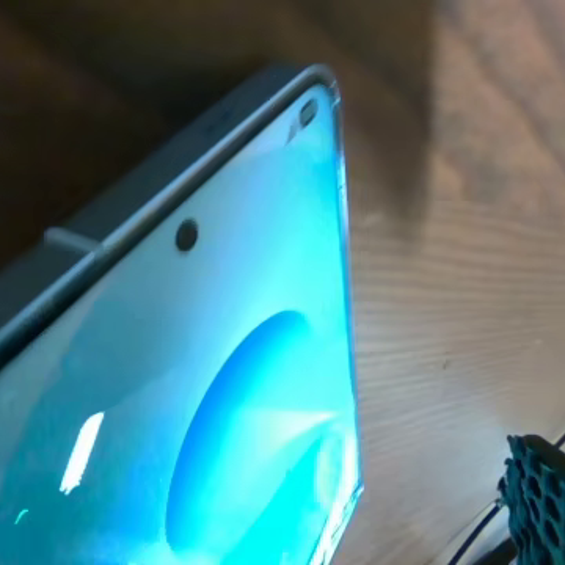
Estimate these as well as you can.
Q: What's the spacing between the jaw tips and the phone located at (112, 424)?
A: 1.8 inches
